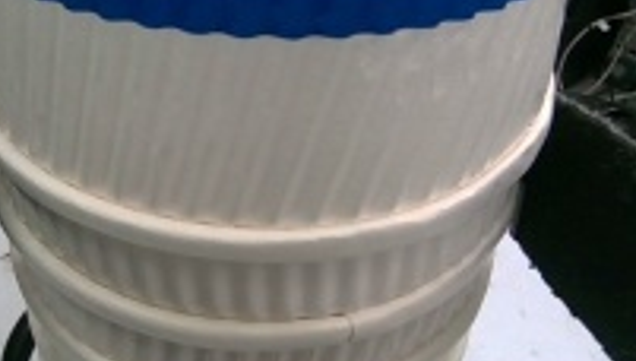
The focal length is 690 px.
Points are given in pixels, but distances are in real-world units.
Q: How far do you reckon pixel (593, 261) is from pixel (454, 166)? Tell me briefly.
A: Pixel (593, 261) and pixel (454, 166) are 35 mm apart.
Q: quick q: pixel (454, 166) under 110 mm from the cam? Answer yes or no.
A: Yes.
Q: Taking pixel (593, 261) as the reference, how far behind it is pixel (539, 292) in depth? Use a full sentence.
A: The front-to-back separation from pixel (593, 261) back to pixel (539, 292) is 250 mm.
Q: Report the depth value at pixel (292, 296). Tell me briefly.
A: Pixel (292, 296) has a depth from the camera of 68 mm.
